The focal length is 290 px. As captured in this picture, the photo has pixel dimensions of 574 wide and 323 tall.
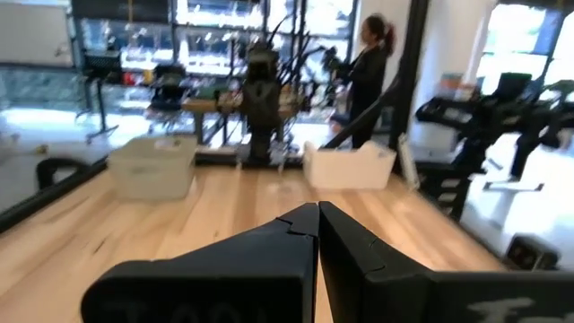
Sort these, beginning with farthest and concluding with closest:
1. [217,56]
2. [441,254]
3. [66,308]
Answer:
1. [217,56]
2. [441,254]
3. [66,308]

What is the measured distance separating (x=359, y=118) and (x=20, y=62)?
5260 millimetres

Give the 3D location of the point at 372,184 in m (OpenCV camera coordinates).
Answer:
(0.190, 0.046, 0.670)

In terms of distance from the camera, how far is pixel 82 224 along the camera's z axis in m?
0.46

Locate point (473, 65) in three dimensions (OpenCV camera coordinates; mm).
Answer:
(2335, -1262, 3652)

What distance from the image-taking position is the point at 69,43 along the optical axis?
13.000ft

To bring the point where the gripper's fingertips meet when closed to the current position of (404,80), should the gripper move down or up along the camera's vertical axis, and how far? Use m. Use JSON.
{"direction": "up", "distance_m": 0.235}

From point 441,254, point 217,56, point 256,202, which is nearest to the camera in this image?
point 441,254

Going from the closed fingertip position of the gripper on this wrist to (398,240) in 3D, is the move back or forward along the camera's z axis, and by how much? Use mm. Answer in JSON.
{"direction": "forward", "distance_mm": 364}

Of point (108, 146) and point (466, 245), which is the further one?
point (108, 146)

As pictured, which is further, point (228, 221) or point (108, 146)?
point (108, 146)

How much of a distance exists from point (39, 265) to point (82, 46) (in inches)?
184.14

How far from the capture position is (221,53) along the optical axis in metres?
3.82

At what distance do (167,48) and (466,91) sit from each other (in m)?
3.98

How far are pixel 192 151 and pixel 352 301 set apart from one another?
0.69 m

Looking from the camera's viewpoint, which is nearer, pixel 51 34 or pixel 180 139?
pixel 180 139

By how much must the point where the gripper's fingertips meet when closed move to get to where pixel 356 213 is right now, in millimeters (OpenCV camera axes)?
(118, 75, 450)

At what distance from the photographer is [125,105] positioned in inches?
160.26

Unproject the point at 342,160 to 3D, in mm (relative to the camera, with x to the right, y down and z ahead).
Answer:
(114, -9, 635)

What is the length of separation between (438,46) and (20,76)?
225.05 inches

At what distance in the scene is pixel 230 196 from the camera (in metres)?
0.59

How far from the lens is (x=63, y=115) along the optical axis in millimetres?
4216

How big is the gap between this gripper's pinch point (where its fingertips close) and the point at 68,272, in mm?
389

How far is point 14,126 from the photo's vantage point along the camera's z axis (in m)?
3.96

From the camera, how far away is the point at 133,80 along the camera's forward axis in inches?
152.53

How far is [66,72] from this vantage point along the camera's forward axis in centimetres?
407.8

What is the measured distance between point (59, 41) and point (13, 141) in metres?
1.51
